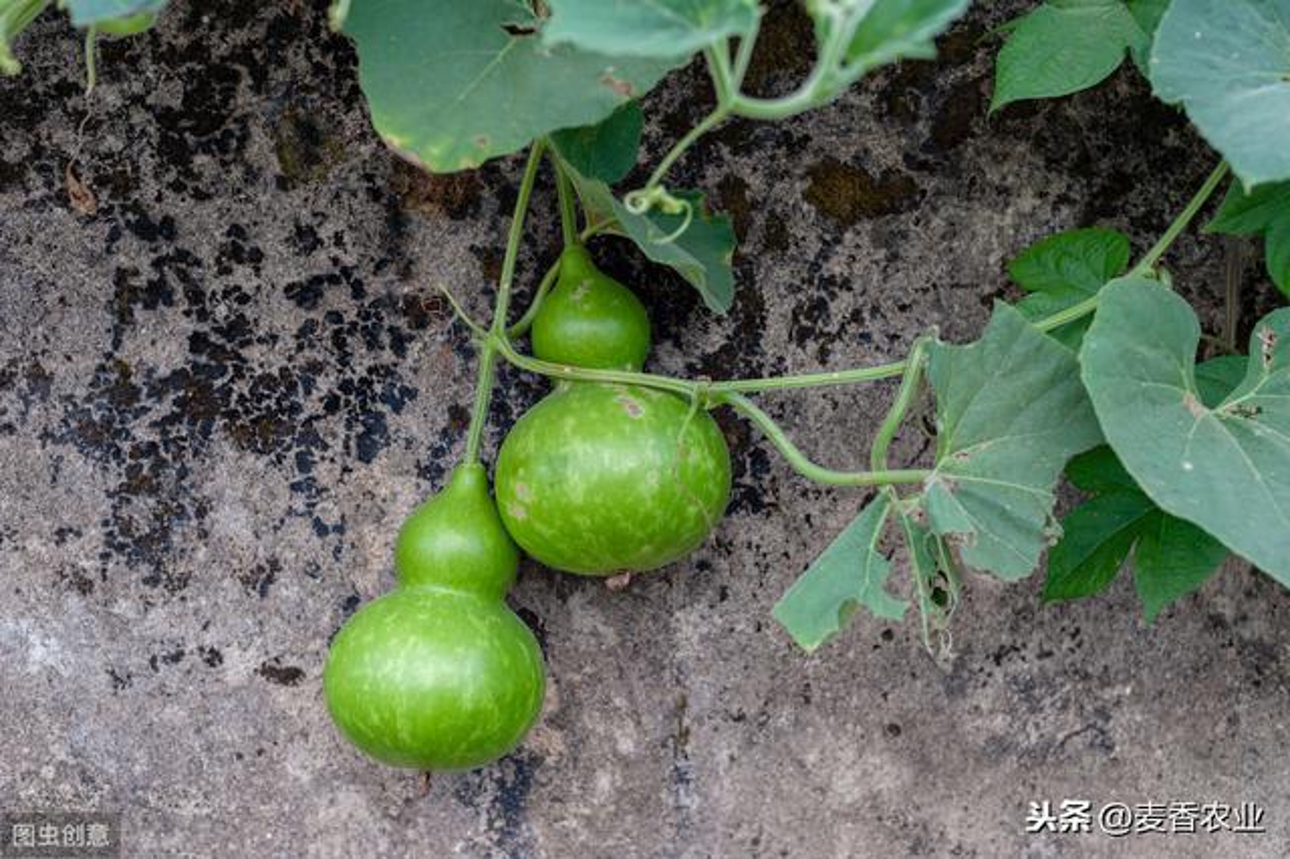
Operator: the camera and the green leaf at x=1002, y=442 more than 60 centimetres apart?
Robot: yes
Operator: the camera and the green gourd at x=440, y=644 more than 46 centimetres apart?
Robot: yes
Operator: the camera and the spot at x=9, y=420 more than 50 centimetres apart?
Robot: yes
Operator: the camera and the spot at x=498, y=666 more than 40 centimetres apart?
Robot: yes
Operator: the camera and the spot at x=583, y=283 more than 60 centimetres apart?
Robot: yes
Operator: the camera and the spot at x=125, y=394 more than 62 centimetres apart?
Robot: yes
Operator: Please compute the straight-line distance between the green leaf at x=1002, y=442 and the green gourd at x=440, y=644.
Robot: around 29.0 centimetres
